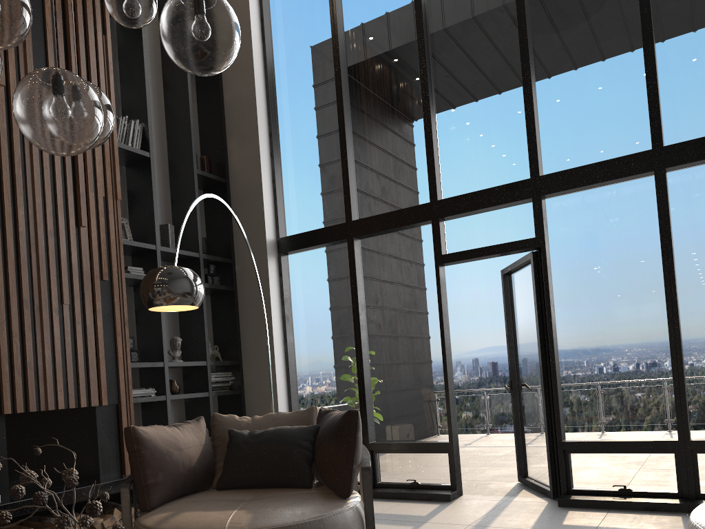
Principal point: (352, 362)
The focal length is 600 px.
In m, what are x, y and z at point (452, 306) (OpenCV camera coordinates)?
(3.90, -2.20, 23.44)

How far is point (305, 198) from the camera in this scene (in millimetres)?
5963

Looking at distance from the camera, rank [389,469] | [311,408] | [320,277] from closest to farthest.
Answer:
1. [311,408]
2. [389,469]
3. [320,277]

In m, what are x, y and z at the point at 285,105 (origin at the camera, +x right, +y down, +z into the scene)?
(-0.68, -2.59, 6.07)

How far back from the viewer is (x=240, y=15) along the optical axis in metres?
6.01

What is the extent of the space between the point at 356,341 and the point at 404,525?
1879mm

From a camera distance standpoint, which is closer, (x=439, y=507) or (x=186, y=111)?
(x=439, y=507)

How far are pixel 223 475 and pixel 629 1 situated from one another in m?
4.44

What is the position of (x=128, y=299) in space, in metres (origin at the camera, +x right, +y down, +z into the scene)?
(-2.00, -0.56, 5.37)

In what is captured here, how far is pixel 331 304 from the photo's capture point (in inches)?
229

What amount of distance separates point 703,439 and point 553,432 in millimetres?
1020

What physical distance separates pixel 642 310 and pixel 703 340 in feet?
1.46

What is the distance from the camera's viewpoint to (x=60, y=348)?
168 inches

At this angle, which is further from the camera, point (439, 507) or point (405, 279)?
point (405, 279)

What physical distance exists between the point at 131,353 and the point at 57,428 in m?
0.97

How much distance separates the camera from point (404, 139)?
17.6 ft

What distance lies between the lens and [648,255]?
14.3ft

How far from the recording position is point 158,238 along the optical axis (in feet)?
17.3

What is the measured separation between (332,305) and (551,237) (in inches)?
83.3

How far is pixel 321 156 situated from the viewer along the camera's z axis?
5855 millimetres

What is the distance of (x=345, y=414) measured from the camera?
350 cm

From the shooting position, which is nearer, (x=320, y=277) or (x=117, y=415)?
(x=117, y=415)

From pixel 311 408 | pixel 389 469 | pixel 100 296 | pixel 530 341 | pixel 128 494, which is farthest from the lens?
pixel 389 469
